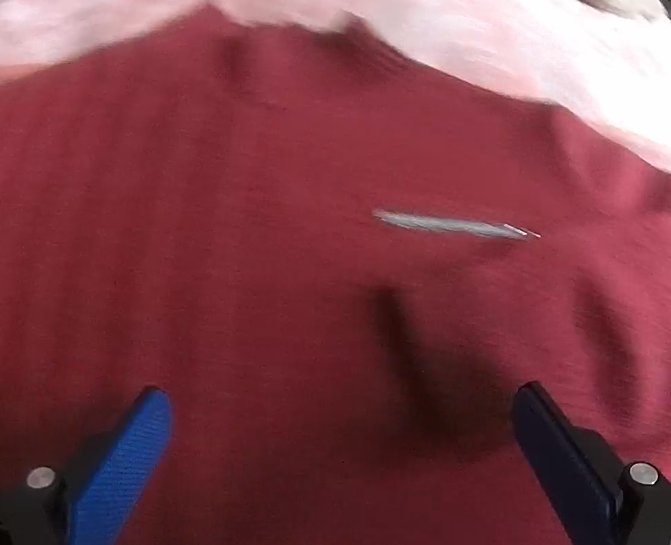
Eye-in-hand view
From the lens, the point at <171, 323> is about 0.15 m away.
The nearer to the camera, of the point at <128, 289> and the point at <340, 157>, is the point at <128, 289>.
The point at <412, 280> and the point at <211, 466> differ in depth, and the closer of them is the point at <211, 466>.
